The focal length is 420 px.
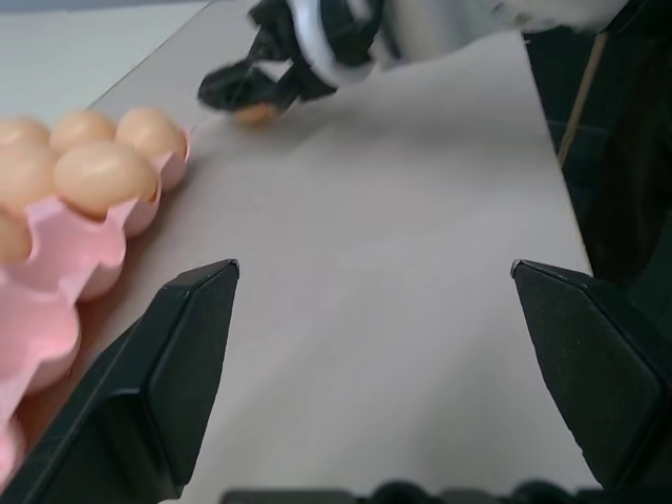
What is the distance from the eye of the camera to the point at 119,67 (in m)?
0.43

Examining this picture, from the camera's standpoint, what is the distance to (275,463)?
14.2 centimetres

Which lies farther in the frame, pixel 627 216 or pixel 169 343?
pixel 627 216

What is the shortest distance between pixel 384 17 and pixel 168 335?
0.684 feet

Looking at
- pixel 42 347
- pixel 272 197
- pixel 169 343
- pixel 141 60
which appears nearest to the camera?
pixel 169 343

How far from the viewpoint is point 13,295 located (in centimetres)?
17.0

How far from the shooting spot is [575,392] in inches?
3.02

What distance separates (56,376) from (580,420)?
17.7cm

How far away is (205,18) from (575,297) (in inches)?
22.90

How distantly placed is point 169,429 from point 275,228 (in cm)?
16.9

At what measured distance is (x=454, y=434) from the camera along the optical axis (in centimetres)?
14.3

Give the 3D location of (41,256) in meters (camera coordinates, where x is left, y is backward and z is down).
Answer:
(0.138, -0.192, 0.001)

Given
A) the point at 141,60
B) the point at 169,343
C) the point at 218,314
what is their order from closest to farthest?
the point at 169,343, the point at 218,314, the point at 141,60

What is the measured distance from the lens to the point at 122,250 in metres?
0.19

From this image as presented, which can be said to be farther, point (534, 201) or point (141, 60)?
point (141, 60)

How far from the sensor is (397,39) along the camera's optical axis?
0.723 ft

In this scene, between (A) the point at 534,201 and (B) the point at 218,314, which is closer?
(B) the point at 218,314

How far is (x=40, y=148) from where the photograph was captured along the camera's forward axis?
0.739 feet

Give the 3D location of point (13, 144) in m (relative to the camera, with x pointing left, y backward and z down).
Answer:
(0.196, -0.248, -0.067)

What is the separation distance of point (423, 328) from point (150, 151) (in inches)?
7.10

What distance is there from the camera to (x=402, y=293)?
188mm

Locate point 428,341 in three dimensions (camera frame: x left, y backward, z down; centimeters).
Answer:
(-3.8, -16.9, 3.6)

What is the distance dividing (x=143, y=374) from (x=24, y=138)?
26.6cm
